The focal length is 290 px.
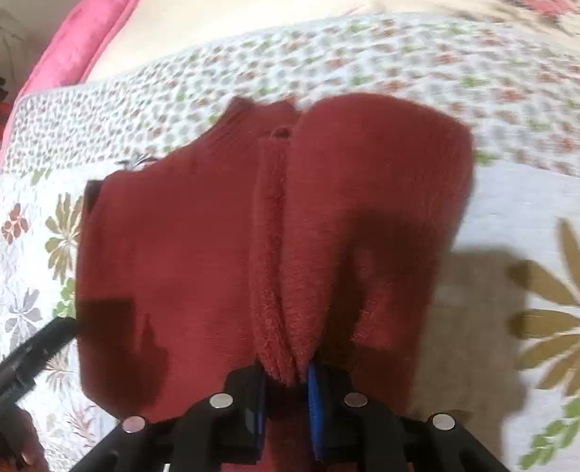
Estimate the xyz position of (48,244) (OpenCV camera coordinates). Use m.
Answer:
(-0.383, -0.002, 0.341)

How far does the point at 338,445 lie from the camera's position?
0.06 meters

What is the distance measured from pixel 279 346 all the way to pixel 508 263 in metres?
0.17

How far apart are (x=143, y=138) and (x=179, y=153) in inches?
3.11

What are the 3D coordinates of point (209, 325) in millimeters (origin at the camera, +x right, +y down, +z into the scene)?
(-66, 72, 222)

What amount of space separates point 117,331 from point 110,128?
0.907ft

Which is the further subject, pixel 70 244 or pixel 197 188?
pixel 70 244

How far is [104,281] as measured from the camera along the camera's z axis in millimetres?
258

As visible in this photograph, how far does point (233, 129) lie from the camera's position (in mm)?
254

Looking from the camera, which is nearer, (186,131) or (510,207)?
(510,207)

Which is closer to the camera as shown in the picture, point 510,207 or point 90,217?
point 510,207

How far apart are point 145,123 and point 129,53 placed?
0.23 meters

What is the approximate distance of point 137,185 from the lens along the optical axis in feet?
0.87

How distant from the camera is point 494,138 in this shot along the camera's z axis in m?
0.17

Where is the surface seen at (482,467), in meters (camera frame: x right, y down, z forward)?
(0.048, 0.054, 0.041)

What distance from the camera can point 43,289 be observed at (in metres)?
0.33

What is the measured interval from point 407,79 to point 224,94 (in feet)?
0.60

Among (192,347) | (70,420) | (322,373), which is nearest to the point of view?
(322,373)

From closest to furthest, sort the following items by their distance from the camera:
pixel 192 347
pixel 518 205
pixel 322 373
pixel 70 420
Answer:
pixel 322 373 → pixel 518 205 → pixel 192 347 → pixel 70 420

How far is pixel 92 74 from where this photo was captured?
412 millimetres

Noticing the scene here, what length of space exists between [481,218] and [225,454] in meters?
0.21

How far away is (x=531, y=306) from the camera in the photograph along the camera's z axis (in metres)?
0.15

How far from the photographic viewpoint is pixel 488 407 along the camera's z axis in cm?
14.9
